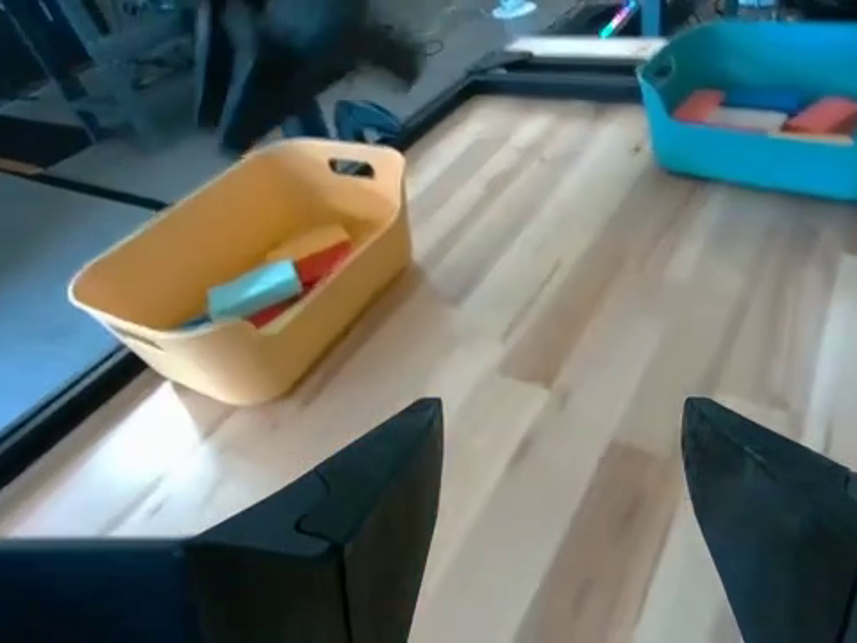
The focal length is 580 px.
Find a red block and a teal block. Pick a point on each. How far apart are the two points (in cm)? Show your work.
Red block: pixel (831, 116), depth: about 44.6 cm
Teal block: pixel (268, 284), depth: about 40.0 cm
Gap in the image plane: about 43.7 cm
Depth gap = 44.6 - 40.0 = 4.6 cm
Straight-line distance = sqrt(gap in the image plane^2 + depth gap^2) = sqrt(43.7^2 + 4.6^2) = 43.9 cm
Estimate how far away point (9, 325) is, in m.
2.024
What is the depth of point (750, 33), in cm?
49.4
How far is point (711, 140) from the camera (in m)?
0.438
